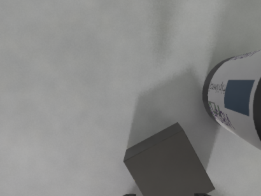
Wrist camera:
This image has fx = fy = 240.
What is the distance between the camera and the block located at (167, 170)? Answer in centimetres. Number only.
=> 13.8
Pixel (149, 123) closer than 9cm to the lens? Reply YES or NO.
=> NO
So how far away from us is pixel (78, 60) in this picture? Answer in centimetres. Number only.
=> 16.1
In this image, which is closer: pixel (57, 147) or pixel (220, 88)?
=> pixel (220, 88)
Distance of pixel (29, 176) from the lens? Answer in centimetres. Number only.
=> 16.9
